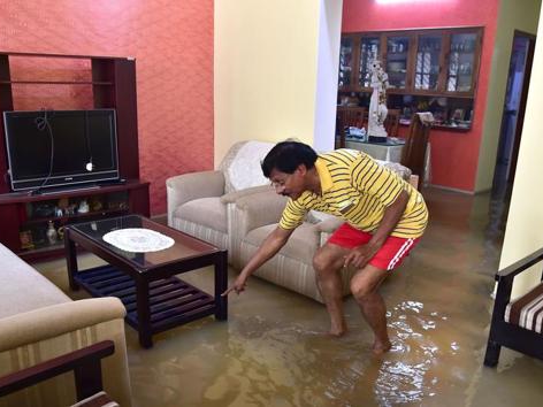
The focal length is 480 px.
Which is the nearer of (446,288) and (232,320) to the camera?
(232,320)

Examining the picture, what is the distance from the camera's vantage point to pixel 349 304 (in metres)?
2.98

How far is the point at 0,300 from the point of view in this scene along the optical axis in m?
1.98

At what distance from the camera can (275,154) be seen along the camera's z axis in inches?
77.9

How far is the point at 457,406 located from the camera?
6.75 feet

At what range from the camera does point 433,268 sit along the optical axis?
11.8ft

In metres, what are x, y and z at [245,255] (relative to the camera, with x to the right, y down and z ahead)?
(-0.18, 0.35, 3.22)

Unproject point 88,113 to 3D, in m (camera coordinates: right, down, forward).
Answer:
(-1.40, -0.69, 3.64)

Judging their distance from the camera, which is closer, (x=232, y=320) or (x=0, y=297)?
(x=0, y=297)

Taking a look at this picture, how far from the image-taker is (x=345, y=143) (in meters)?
5.04

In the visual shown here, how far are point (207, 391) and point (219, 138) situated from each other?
10.2 feet

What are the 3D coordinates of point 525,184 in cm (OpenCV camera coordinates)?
(151, -11, 284)

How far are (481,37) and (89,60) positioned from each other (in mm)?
4294

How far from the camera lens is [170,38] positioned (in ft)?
14.0

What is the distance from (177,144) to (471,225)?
9.69ft

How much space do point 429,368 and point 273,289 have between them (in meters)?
1.14

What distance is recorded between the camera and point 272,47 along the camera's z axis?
161 inches

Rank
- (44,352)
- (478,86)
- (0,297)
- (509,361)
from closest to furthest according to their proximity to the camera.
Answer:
(44,352) → (0,297) → (509,361) → (478,86)

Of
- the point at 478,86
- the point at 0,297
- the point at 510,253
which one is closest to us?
the point at 0,297

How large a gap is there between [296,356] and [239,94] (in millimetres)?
2768

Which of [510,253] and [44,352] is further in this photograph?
[510,253]

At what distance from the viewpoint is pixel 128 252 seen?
2.59 metres

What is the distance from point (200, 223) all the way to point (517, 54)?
571cm
